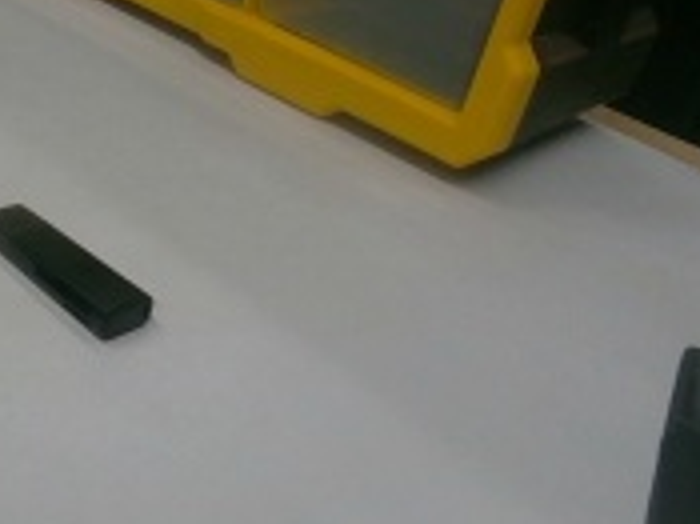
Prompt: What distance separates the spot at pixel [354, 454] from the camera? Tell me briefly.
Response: Looking through the camera, the spot at pixel [354, 454] is about 21.5 cm away.

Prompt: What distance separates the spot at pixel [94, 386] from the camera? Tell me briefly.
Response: Looking through the camera, the spot at pixel [94, 386] is about 20.8 cm away.

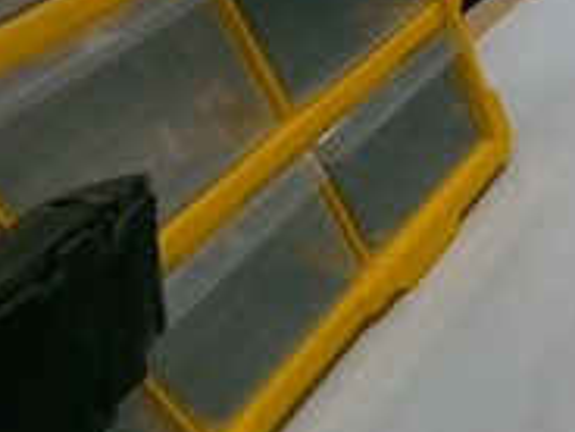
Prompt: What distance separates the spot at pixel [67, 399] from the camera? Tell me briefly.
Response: Looking through the camera, the spot at pixel [67, 399] is about 7.7 cm away.

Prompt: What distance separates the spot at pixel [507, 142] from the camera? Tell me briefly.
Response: Looking through the camera, the spot at pixel [507, 142] is about 41.8 cm away.

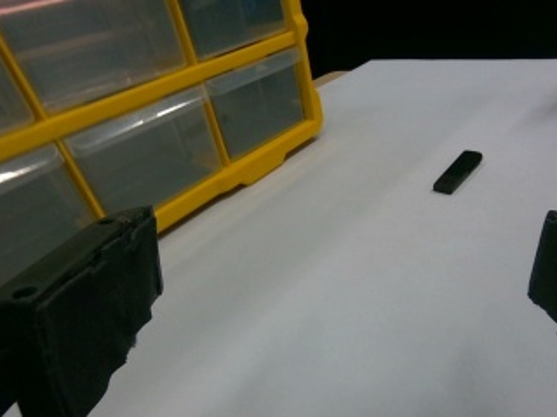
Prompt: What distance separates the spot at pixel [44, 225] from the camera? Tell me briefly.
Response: Looking through the camera, the spot at pixel [44, 225] is about 27.4 cm away.

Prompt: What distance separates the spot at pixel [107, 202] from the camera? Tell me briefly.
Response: Looking through the camera, the spot at pixel [107, 202] is about 29.9 cm away.

